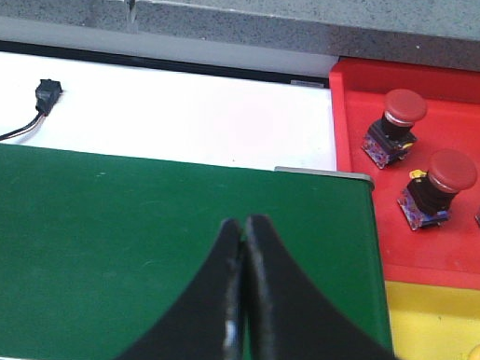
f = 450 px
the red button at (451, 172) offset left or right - right by 0.16m
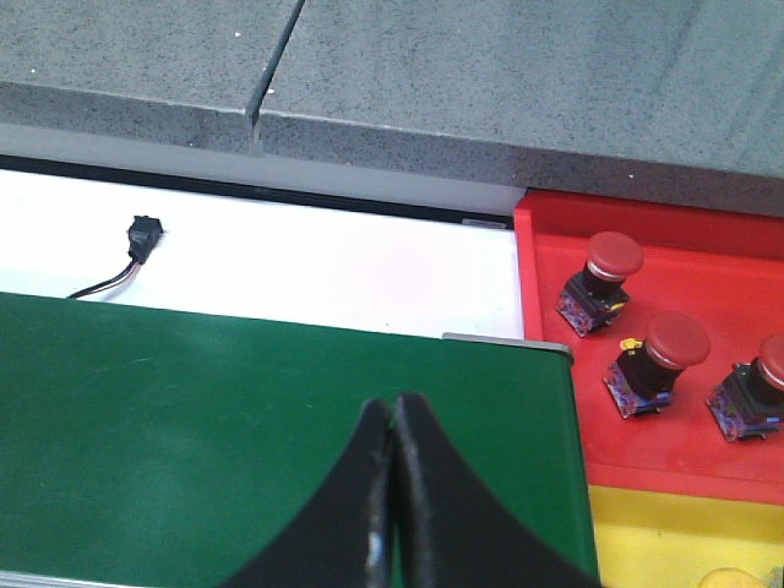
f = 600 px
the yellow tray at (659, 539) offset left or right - right by 0.16m
